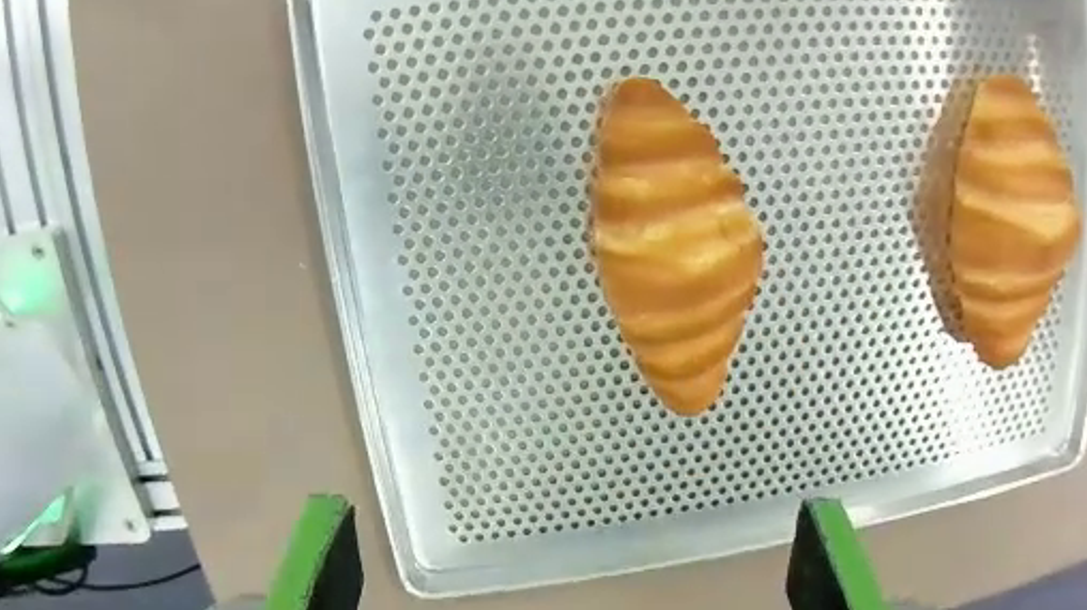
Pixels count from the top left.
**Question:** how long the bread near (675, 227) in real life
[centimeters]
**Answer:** 12.5 cm

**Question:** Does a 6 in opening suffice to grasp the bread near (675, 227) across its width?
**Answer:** Yes

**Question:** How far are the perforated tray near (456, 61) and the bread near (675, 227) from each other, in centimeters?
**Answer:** 11.4 cm

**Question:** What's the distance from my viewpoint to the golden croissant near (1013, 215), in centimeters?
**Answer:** 31.1 cm

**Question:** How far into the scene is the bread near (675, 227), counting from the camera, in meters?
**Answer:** 0.293 m

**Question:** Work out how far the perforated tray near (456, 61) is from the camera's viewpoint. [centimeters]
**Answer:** 30.9 cm

